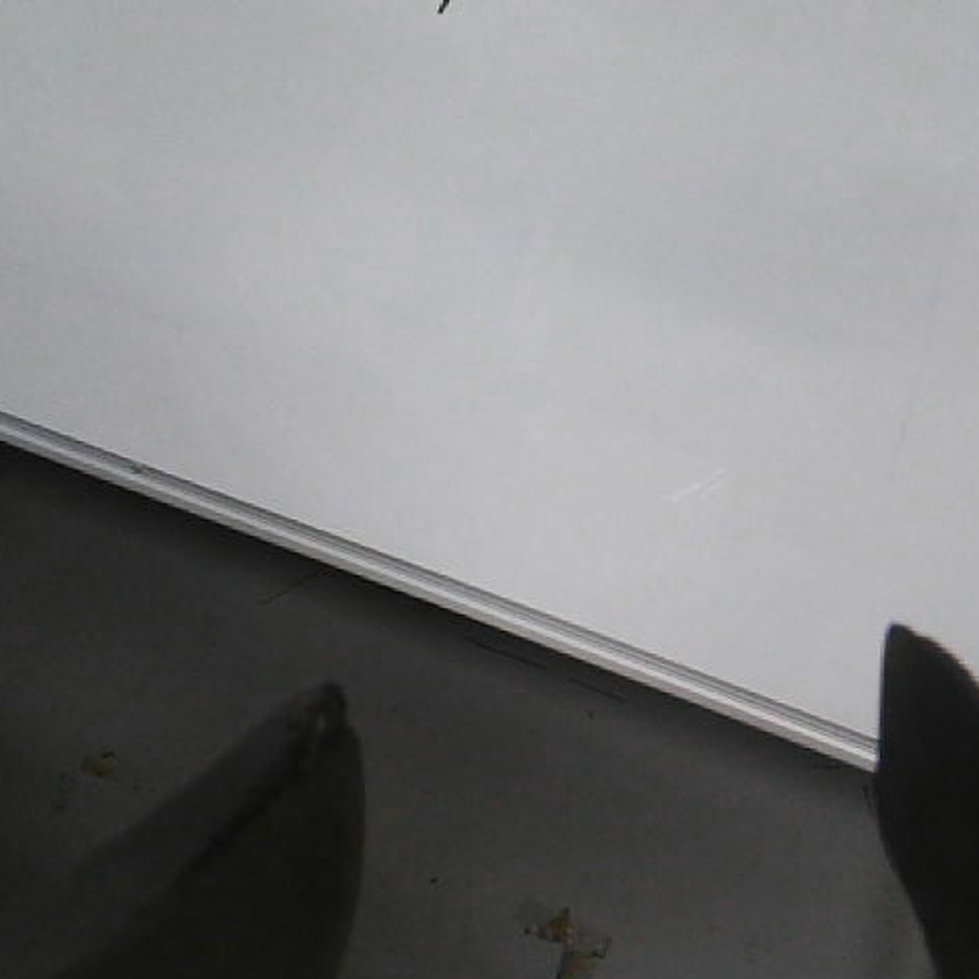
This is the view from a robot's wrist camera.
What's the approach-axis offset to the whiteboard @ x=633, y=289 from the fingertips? Approximately 30.5 cm.
